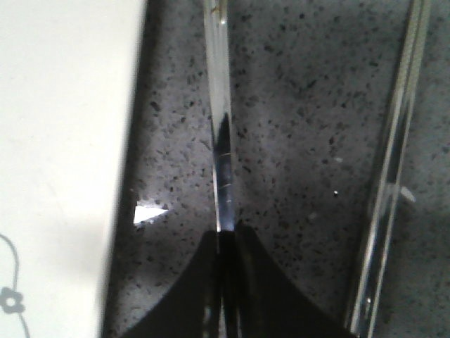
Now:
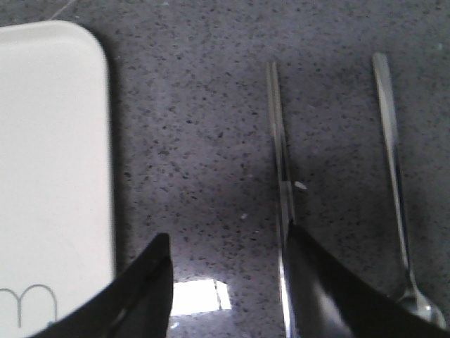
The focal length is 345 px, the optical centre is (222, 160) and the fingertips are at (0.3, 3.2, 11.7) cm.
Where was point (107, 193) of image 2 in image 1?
[121, 129]
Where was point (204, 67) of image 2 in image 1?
out of view
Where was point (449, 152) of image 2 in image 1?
out of view
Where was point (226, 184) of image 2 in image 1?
[300, 163]
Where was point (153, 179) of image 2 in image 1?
[193, 124]
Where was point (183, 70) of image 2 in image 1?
out of view
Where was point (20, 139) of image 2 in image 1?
out of view
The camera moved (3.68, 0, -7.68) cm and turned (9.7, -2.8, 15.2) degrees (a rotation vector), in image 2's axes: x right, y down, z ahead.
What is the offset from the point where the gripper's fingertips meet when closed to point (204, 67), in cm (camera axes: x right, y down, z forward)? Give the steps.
Same point in image 1: out of view, so can't triangulate
Depth by eye ≈ 22.0 cm
Right of the camera = (x − centre x) × depth ÷ focal length = (204 − 222) × 22.0 ÷ 345 = -1.1 cm
Down from the camera = (y − centre y) × depth ÷ focal length = (67 − 160) × 22.0 ÷ 345 = -5.9 cm
From the fingertips = (right, down, depth) − fingertips = (-1.1, -5.9, 22.0) − (0.3, 3.2, 11.7) = (-1.4, -9.1, 10.3) cm
If I closed now, would that point be between the fingertips? no
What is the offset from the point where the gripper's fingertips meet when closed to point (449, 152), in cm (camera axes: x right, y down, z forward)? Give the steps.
Same point in image 1: out of view, so can't triangulate
Depth by eye ≈ 20.6 cm
Right of the camera ≈ 13.4 cm
Down from the camera ≈ -0.5 cm
From the fingertips = (right, down, depth) − fingertips = (13.4, -0.5, 20.6) − (0.3, 3.2, 11.7) = (13.1, -3.7, 8.9) cm
If I closed now, would that point be between the fingertips? no
